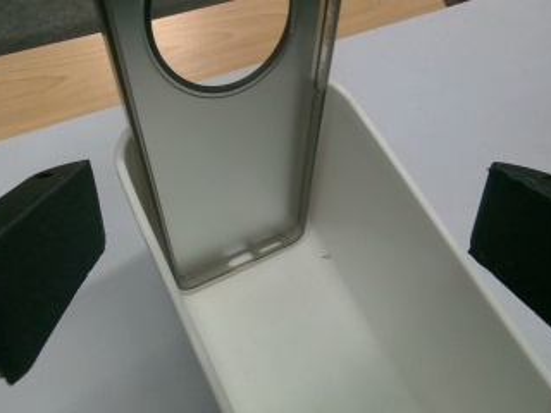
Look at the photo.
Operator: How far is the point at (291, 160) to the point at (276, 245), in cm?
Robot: 5.7cm
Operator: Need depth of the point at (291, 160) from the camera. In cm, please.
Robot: 18.5cm
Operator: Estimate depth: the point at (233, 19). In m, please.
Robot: 0.336m
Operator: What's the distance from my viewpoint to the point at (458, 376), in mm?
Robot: 153mm
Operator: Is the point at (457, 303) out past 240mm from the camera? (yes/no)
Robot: no
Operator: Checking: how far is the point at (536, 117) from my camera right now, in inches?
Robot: 12.2in
